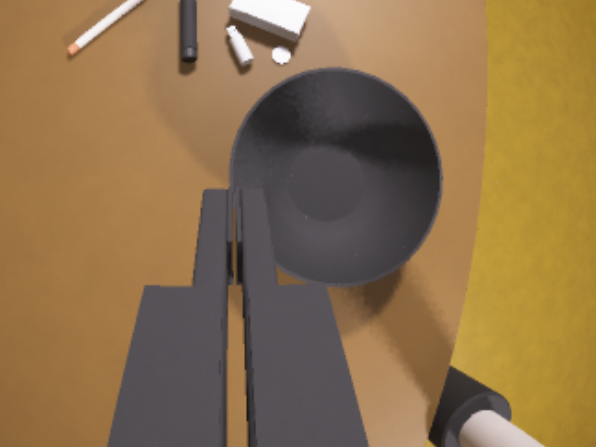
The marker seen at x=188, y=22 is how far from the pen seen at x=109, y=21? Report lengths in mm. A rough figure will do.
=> 87 millimetres
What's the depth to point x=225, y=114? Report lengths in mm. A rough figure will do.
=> 386 millimetres
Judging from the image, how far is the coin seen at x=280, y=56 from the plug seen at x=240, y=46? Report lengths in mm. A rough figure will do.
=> 42 millimetres
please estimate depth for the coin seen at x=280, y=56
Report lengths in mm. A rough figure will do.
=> 393 millimetres
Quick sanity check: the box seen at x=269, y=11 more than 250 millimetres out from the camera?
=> yes
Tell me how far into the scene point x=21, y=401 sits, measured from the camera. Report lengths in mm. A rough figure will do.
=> 352 millimetres
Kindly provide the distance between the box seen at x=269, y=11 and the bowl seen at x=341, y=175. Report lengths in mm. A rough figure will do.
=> 175 millimetres
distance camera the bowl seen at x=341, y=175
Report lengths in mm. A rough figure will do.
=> 398 millimetres
